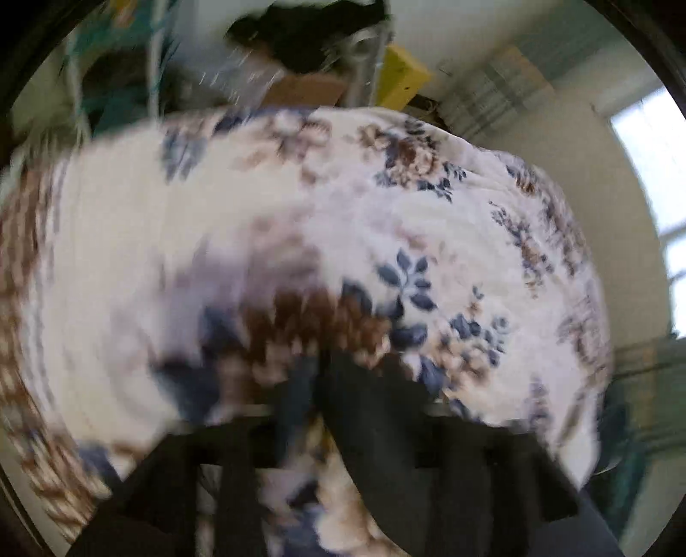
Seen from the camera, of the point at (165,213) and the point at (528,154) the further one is the point at (528,154).
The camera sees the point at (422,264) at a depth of 25.3 cm.
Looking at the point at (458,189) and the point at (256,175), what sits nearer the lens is the point at (256,175).
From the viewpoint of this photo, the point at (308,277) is 19.6 cm away.
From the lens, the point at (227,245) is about 18.0 cm away.
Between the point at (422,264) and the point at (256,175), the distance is 18.3 cm.
